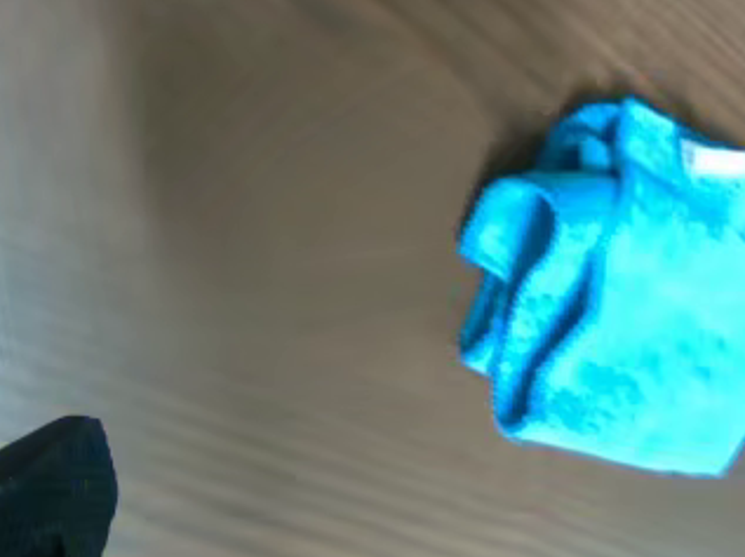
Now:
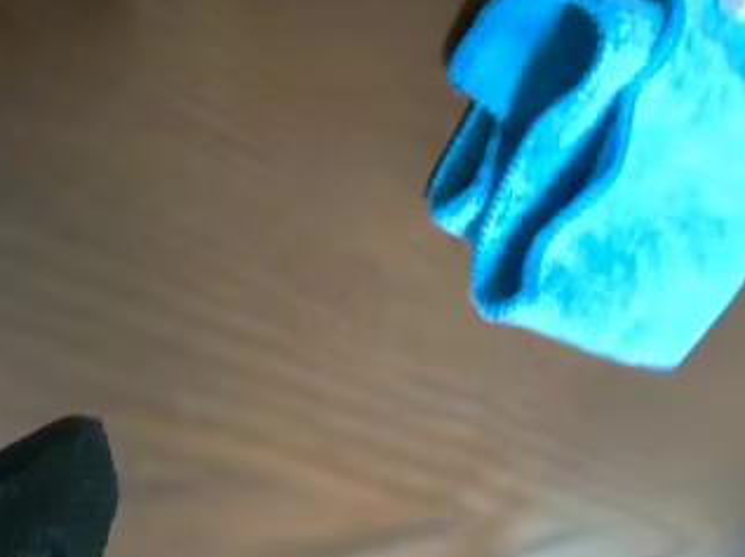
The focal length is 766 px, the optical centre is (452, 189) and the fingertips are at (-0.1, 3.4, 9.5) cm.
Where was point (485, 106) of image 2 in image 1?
[493, 271]
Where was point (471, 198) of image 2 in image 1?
[487, 342]
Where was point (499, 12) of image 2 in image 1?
[491, 202]
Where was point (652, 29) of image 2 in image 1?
[606, 200]
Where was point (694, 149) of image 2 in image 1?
[675, 284]
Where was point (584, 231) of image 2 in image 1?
[582, 360]
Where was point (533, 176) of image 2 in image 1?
[532, 321]
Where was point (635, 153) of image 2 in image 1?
[615, 296]
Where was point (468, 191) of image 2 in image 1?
[485, 337]
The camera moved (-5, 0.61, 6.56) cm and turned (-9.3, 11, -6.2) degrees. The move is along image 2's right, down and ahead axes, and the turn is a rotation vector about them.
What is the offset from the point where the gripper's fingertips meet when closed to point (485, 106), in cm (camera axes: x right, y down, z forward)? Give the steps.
In image 1: (493, 271)
Lens distortion: small
Without the rotation = (493, 271) rotated by (9.3, -11, 6.2) degrees = (343, 142)
Parallax in x = 343 - 485 = -142 px
Pixels from centre = 343 - 452 = -109 px
Depth = (focal length * move right - pixels from centre * move ahead) / parallax = (766 * (-5) - (-109) * 6.56) / (-142) = (-3830 - (-715.04)) / (-142) = -3114.96 / (-142) = 21.9 cm
Right of the camera = (x - centre x) * depth / focal length = (485 - 452) * 21.9 / 766 = 0.9 cm
Down from the camera = (y - centre y) * depth / focal length = (106 - 189) * 21.9 / 766 = -2.4 cm
From the fingertips = (right, down, depth) - fingertips = (0.9, -2.4, 21.9) - (-0.1, 3.4, 9.5) = (1.0, -5.8, 12.4) cm
Would closing now pinch that exact spot? no
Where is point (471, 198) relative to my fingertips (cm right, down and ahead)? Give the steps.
In image 1: (487, 342)
Lens distortion: small
Without the rotation = (487, 342) rotated by (9.3, -11, 6.2) degrees = (330, 211)
Parallax in x = 330 - 471 = -141 px
Pixels from centre = 330 - 452 = -122 px
Depth = (focal length * move right - pixels from centre * move ahead) / parallax = (766 * (-5) - (-122) * 6.56) / (-141) = (-3830 - (-800.32)) / (-141) = -3029.68 / (-141) = 21.5 cm
Right of the camera = (x - centre x) * depth / focal length = (471 - 452) * 21.5 / 766 = 0.5 cm
Down from the camera = (y - centre y) * depth / focal length = (198 - 189) * 21.5 / 766 = 0.3 cm
From the fingertips = (right, down, depth) - fingertips = (0.5, 0.3, 21.5) - (-0.1, 3.4, 9.5) = (0.6, -3.1, 12.0) cm
Would closing now pinch that exact spot? no
